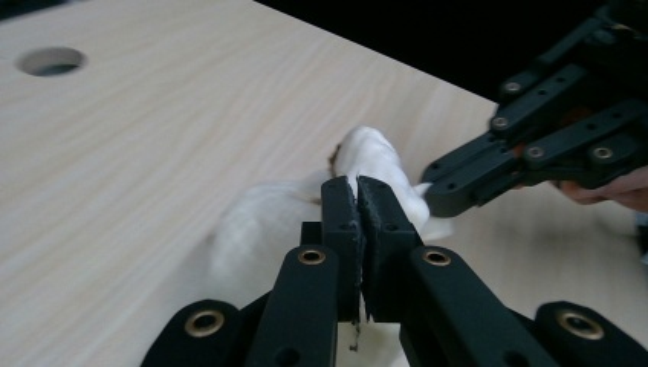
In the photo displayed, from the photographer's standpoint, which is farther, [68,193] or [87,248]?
[68,193]

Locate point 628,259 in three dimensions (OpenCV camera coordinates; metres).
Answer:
(0.245, 0.061, 0.263)

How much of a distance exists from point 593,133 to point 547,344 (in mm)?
121

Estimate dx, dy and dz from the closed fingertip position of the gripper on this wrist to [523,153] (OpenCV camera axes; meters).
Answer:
(0.077, -0.019, 0.031)

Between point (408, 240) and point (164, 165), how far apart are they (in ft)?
0.693

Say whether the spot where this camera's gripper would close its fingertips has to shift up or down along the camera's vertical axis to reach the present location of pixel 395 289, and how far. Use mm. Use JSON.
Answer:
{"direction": "down", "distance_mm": 19}

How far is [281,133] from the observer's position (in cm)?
28.3

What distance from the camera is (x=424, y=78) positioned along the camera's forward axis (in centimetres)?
38.9

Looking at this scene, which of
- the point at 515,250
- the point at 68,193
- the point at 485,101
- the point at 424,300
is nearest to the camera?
the point at 424,300

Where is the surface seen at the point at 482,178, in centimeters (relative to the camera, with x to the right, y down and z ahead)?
(7.1, -0.2, 14.7)

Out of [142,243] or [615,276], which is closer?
[142,243]

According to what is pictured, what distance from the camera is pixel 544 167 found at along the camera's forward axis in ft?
0.463

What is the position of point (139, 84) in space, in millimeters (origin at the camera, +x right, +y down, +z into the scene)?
(-162, -87, 292)

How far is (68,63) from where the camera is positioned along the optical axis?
307 millimetres

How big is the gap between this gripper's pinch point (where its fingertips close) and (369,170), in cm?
2.7

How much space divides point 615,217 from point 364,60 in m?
0.292

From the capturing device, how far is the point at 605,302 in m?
0.232

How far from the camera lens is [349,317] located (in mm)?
81

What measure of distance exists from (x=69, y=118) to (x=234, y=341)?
279 mm

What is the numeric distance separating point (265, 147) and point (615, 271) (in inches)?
11.34

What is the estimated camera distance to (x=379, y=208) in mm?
89

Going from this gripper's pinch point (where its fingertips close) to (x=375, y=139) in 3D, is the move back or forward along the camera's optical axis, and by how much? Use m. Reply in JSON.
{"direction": "forward", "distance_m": 0.041}

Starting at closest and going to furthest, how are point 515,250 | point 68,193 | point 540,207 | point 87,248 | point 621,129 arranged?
1. point 621,129
2. point 87,248
3. point 68,193
4. point 515,250
5. point 540,207

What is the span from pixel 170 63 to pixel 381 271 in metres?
0.321

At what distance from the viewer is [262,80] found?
1.077 feet

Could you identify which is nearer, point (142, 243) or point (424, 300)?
point (424, 300)

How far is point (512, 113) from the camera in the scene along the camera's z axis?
157mm
